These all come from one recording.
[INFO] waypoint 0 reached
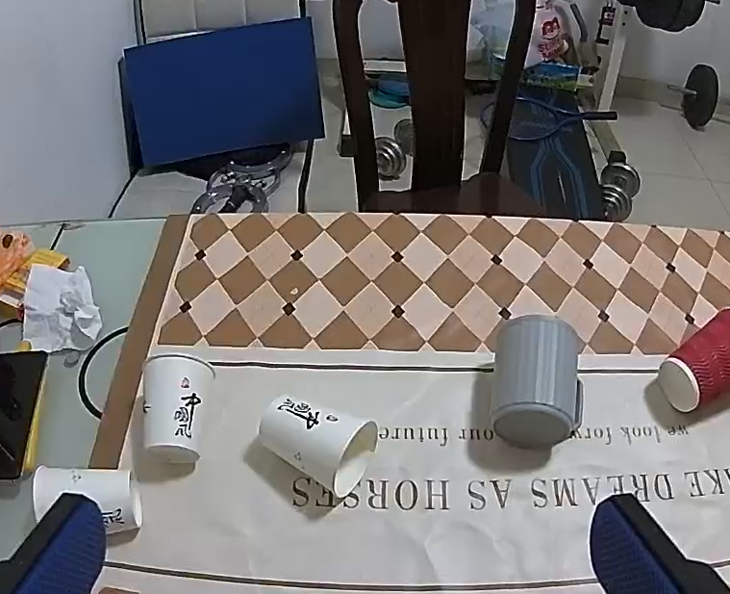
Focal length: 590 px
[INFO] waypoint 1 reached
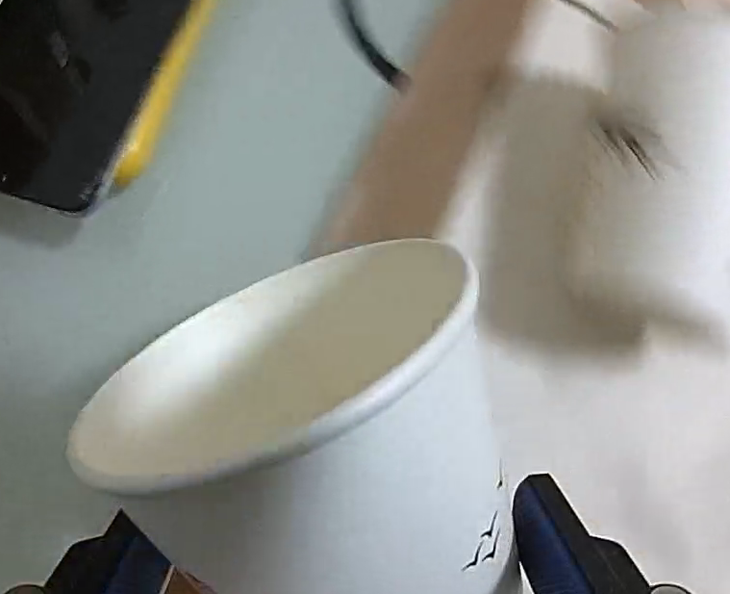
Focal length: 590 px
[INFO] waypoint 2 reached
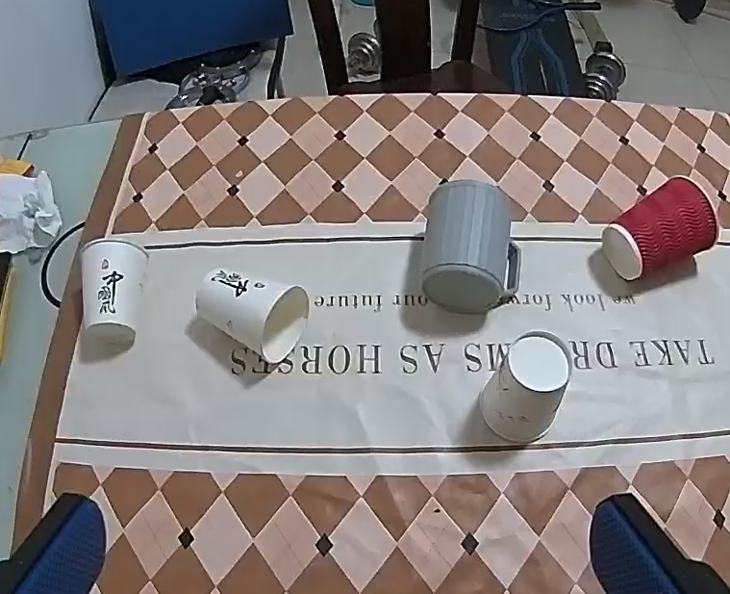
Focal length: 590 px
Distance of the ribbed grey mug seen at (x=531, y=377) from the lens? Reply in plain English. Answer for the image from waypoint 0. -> Close to 49.6 cm.
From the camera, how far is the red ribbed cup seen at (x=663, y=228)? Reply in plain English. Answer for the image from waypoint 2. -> Somewhere near 52.3 cm.
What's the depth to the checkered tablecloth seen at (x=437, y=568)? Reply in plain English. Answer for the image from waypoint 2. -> The depth is 43.3 cm.
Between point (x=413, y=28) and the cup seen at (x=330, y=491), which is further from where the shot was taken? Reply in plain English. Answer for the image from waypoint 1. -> Point (x=413, y=28) is farther.
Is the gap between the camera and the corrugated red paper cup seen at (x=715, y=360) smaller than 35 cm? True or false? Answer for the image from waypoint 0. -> False
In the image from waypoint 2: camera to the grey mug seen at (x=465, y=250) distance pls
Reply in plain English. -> Somewhere near 50.0 cm.
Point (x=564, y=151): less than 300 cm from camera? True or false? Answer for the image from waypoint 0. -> True
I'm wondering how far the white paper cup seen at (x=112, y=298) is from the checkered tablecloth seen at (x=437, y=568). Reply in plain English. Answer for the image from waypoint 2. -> About 37.3 cm, straight-line.
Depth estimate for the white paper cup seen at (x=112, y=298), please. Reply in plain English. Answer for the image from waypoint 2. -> 51.6 cm, roughly.
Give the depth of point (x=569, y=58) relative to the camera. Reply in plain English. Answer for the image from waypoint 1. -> I'd estimate 25.3 cm.
